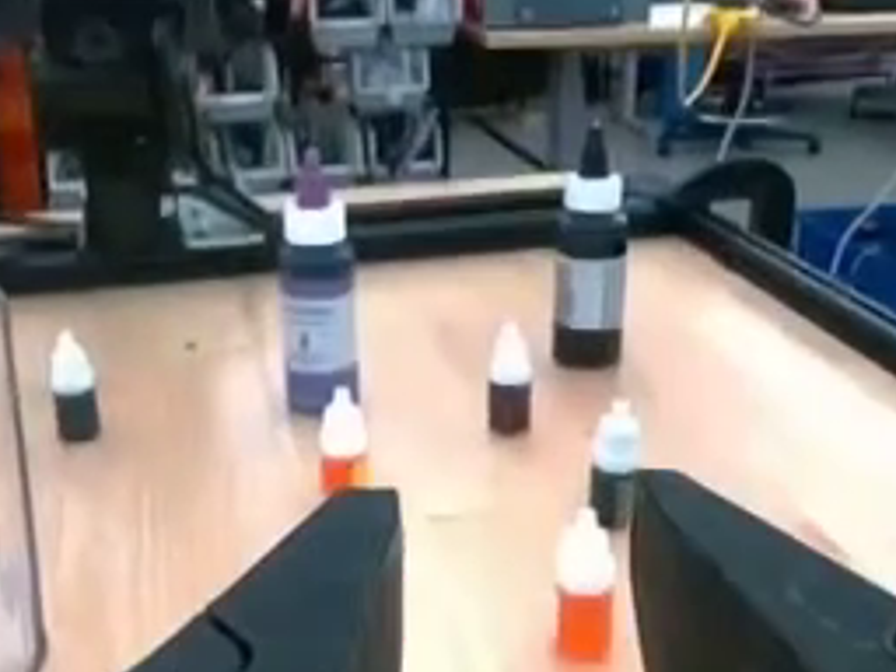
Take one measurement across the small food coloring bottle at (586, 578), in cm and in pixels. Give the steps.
Physical size ≈ 5.0 cm
Edge pixels: (586, 509), (586, 663)
Size in pixels = 663 - 509 = 154 px
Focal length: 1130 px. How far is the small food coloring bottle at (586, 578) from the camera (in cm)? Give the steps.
Distance from the camera = focal length * physical size / size in pixels = 1130 * 5.0 / 154 = 36.7 cm
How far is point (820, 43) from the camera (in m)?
2.363
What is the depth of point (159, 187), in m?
0.691
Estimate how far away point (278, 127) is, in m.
2.249
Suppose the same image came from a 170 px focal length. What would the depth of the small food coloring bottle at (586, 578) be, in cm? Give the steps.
Distance from the camera = focal length * physical size / size in pixels = 170 * 5.0 / 154 = 5.5 cm
